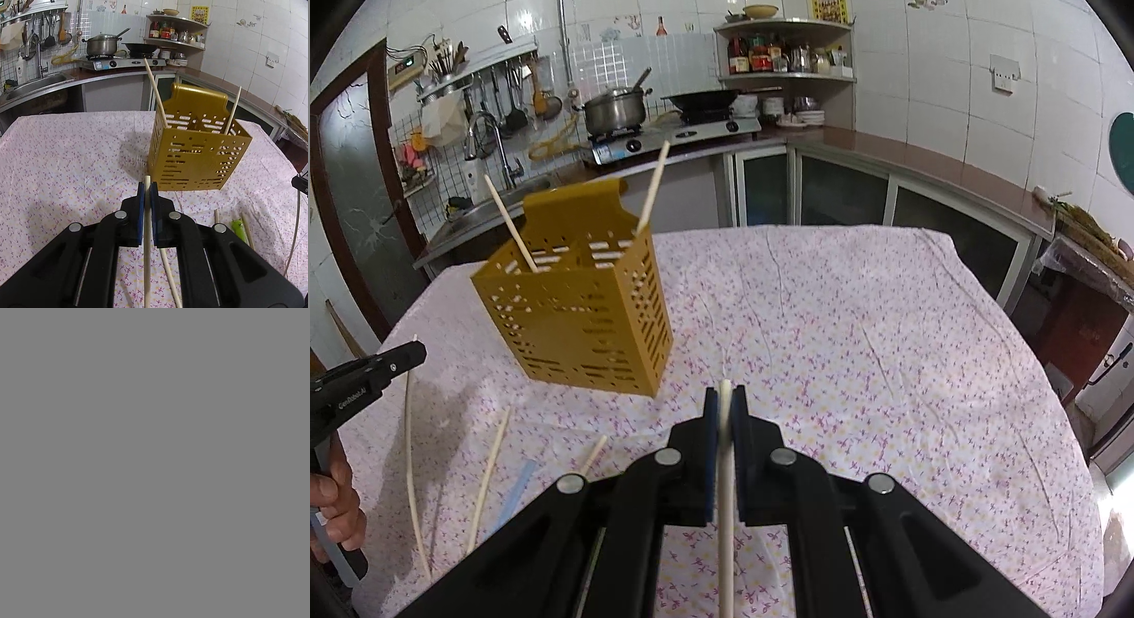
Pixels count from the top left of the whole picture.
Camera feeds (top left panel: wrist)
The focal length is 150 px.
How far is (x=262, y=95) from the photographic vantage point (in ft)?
3.90

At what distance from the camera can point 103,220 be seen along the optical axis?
7.1 centimetres

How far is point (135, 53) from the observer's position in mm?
1096

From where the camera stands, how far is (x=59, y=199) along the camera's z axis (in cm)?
20.1

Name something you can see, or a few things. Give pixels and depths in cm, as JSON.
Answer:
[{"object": "gold holder", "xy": [197, 163], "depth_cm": 21.9}, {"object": "chopstick", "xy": [146, 248], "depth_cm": 9.7}]

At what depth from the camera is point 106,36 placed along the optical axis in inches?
30.29

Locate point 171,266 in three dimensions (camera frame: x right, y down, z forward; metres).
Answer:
(0.026, 0.159, 0.161)

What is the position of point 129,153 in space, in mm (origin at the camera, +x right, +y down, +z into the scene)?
(-52, 0, 313)

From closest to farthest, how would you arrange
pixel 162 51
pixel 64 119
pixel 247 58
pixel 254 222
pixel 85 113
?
pixel 254 222, pixel 64 119, pixel 85 113, pixel 247 58, pixel 162 51

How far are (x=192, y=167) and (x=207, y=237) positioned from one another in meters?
0.16

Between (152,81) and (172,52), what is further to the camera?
(172,52)

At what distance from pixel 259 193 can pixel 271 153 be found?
24.8 centimetres

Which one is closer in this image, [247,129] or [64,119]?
[64,119]

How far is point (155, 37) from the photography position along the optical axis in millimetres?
1328

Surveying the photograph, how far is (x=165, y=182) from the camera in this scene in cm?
24.4

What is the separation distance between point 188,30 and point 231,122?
1864mm

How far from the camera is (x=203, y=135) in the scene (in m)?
0.18

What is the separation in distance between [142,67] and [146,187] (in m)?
1.21
